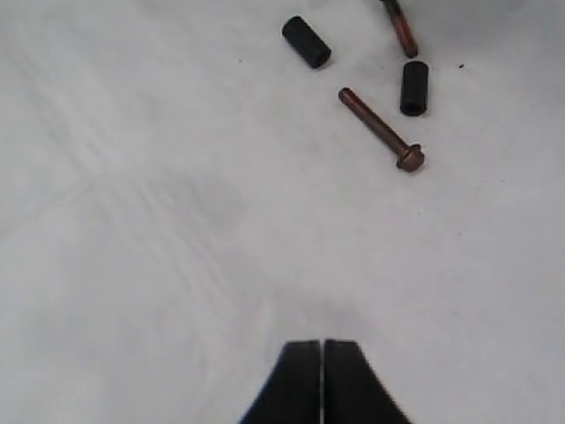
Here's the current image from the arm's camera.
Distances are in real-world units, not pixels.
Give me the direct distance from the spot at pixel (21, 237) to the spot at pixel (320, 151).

The distance separating the spot at pixel (21, 237) and the spot at pixel (320, 151) is roughly 7.3 inches.

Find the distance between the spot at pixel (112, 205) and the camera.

From the look of it, the spot at pixel (112, 205) is 15.3 inches from the camera.

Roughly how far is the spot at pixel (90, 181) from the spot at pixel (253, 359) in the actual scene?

Between the spot at pixel (90, 181) and the spot at pixel (253, 359), the distance is 5.8 inches.

